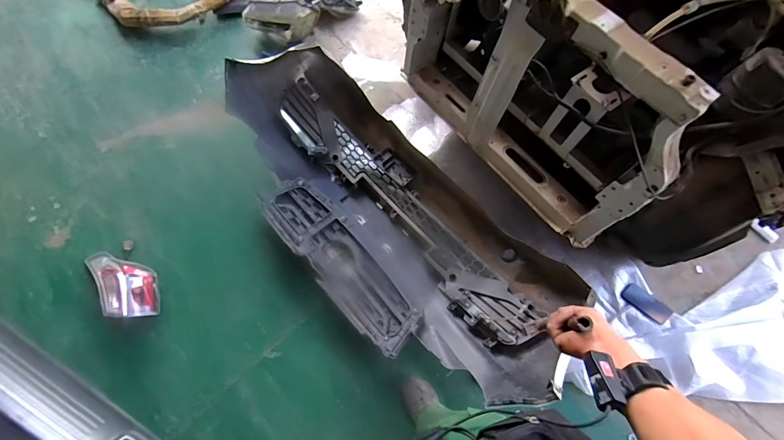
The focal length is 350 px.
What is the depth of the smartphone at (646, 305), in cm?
139.6
